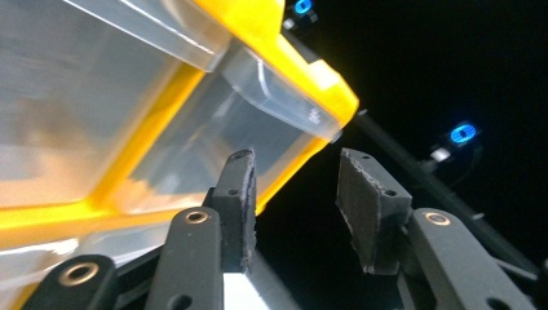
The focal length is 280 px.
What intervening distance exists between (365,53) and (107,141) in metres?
1.132

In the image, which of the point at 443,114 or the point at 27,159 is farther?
the point at 443,114

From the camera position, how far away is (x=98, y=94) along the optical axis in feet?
0.252

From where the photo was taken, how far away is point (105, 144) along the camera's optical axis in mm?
92

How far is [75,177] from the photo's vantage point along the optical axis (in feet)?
0.312

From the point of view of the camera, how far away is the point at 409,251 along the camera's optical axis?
0.072 metres

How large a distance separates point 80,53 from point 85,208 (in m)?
0.065

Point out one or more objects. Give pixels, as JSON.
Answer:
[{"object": "clear drawer", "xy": [246, 129]}]

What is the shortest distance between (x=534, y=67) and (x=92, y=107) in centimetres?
112.3

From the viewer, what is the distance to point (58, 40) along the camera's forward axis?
60mm

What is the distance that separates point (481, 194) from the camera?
3.003 ft

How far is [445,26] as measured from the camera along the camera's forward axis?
92.9 centimetres

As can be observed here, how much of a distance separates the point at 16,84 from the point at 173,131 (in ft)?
0.157

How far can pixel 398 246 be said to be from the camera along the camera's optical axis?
0.076 metres

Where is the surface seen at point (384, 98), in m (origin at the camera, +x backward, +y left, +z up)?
(-1.045, -0.412, 0.210)

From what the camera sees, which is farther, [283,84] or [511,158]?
[511,158]

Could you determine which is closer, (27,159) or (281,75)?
(27,159)

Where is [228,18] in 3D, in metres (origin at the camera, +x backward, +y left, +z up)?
(-0.071, 0.012, 0.035)
